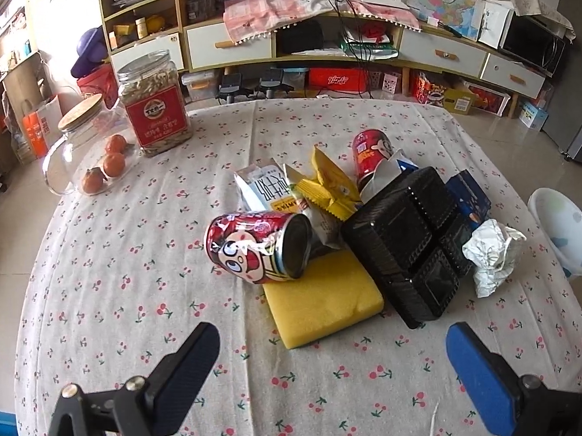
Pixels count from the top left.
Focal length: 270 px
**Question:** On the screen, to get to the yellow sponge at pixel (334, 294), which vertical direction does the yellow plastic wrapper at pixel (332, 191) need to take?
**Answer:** down

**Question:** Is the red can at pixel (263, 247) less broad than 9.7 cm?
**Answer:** yes

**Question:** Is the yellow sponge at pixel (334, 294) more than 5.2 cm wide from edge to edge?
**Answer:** yes

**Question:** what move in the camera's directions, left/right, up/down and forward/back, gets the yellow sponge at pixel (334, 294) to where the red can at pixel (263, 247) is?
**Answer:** left: 5.1 cm / up: 3.7 cm / back: 2.3 cm

